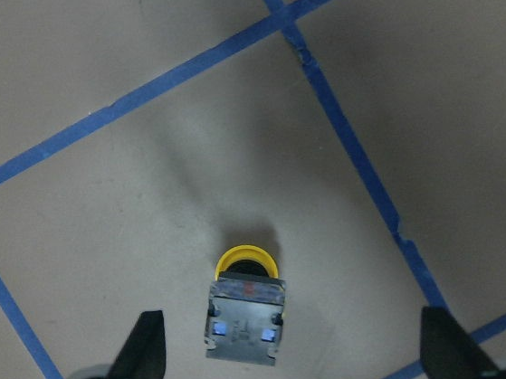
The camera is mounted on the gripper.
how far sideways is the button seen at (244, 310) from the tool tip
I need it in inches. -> 0.7 inches to the left
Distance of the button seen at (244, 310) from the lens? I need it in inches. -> approx. 7.5 inches
